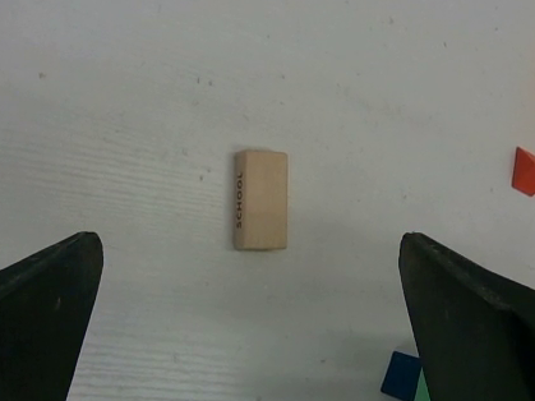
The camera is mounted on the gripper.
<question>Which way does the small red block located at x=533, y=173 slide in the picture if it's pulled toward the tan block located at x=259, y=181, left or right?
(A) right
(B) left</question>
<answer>(B) left</answer>
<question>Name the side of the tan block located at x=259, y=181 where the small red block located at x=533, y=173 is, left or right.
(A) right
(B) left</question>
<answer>(A) right</answer>
